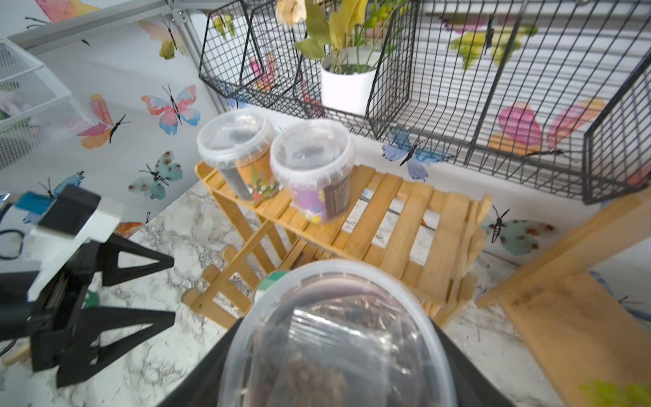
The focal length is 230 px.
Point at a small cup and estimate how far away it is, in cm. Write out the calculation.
Location: (313, 150)
Edges: (272, 171), (351, 171)
Size in the image = 351 − 272 = 79 px
Real size ≈ 6.0 cm
Distance from the camera = focal length × real size / size in the image = 230 × 6.0 / 79 = 17.5 cm
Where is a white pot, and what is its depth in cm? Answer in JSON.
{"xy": [344, 89], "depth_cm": 28.1}
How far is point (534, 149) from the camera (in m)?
0.33
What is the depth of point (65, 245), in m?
0.19
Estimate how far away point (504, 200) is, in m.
0.40
